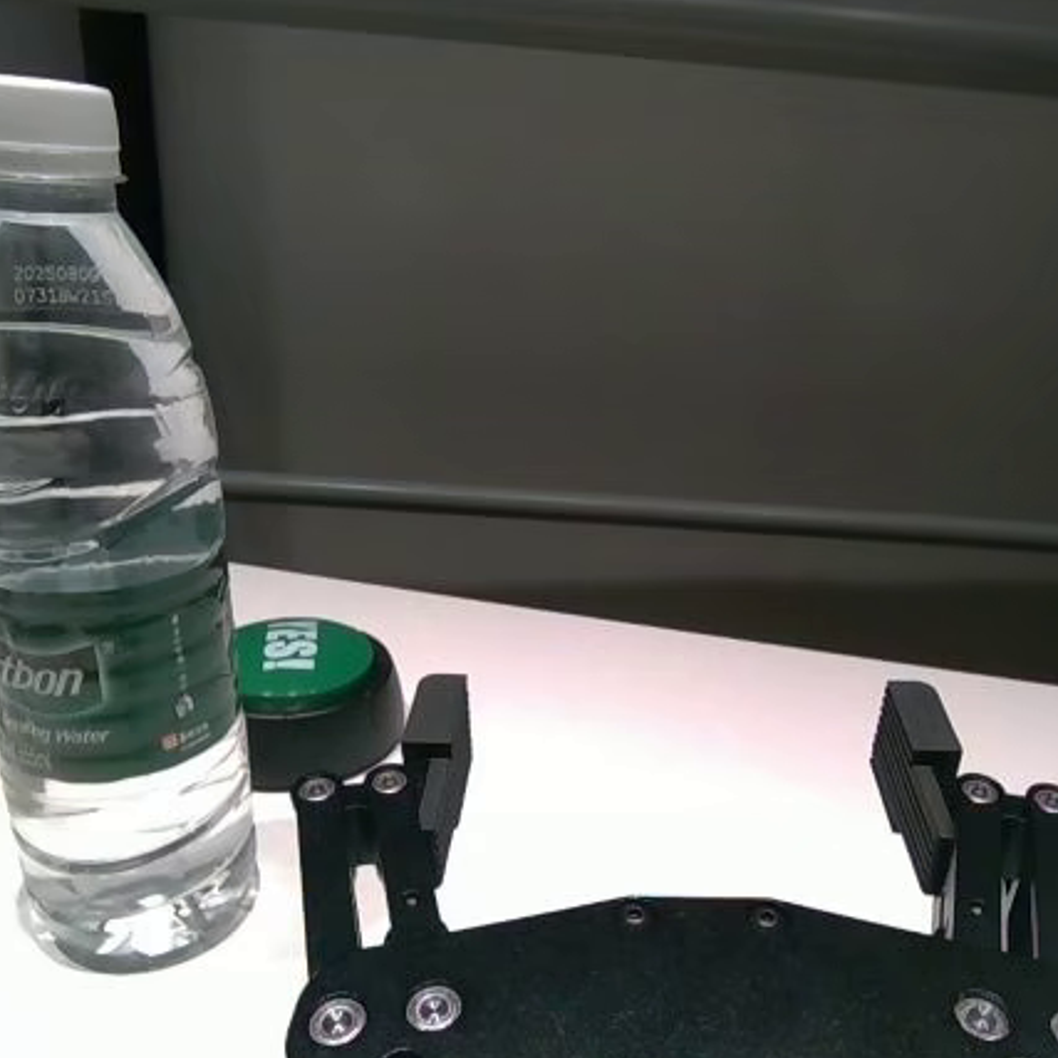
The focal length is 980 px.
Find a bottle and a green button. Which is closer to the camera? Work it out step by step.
Bottle: at (68, 400), depth ≈ 19.7 cm
Green button: at (298, 667), depth ≈ 36.2 cm
Compare the depths: 19.7 < 36.2
Closer: bottle
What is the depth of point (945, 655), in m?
1.041
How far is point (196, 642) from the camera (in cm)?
23.3
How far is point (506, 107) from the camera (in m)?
0.840
